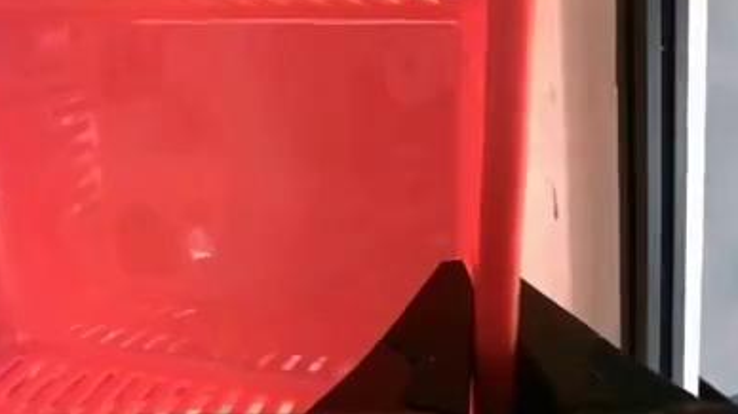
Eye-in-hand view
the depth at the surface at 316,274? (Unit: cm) Around 17.5cm
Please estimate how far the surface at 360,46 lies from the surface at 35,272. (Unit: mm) Around 126mm
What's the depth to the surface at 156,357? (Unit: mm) Around 194mm
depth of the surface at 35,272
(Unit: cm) Around 19.9cm
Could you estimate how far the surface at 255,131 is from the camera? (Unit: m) Around 0.167m
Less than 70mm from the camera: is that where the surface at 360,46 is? No
